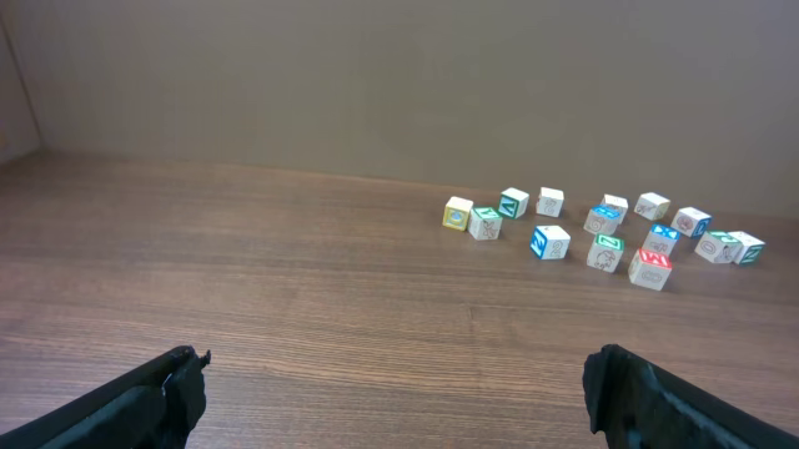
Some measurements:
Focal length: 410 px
Question: To push the small wooden cube at pixel (551, 238) aside, should the gripper travel along the left or right part of the frame?
Answer: right

Question: A stop to keep the small wooden cube at pixel (551, 238) from being dragged toward the gripper should go on which side of the small wooden cube at pixel (551, 238), left or right, in the camera's view?
Answer: left

